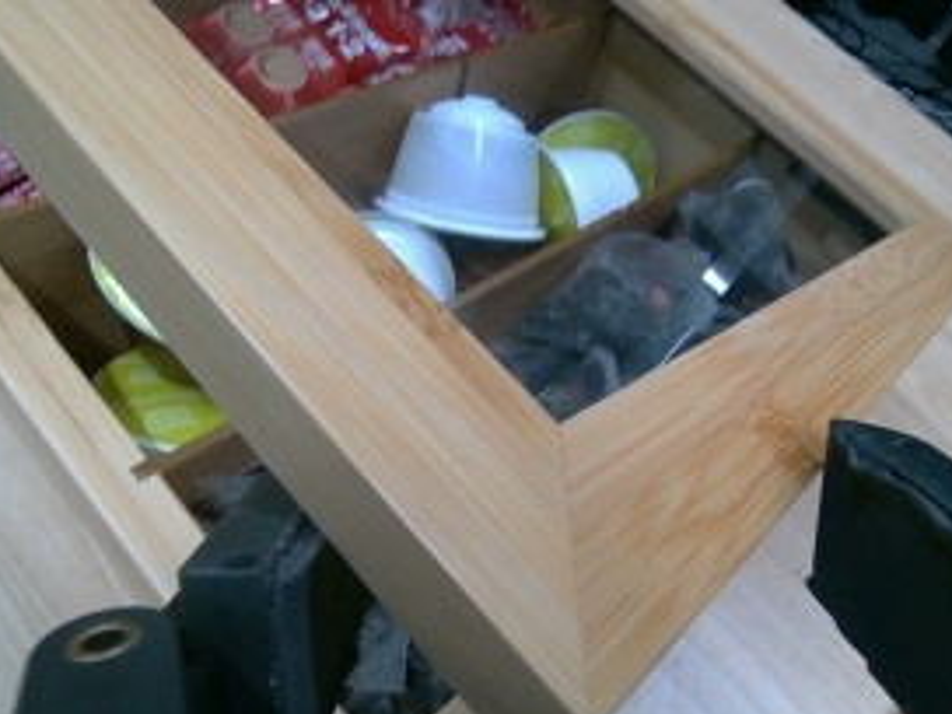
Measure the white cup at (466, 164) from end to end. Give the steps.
Real size ≈ 4.0 cm
Edges: (399, 151), (536, 179)
Size in the image = √((536 - 399)² + (179 - 151)²) = 140 px
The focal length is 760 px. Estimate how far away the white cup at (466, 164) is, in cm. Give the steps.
Distance from the camera = focal length × real size / size in the image = 760 × 4.0 / 140 = 21.7 cm
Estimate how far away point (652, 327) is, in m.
0.200
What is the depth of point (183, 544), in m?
0.133
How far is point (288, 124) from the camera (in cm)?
19.7
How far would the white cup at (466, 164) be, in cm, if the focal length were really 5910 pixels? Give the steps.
Distance from the camera = focal length × real size / size in the image = 5910 × 4.0 / 140 = 168.9 cm
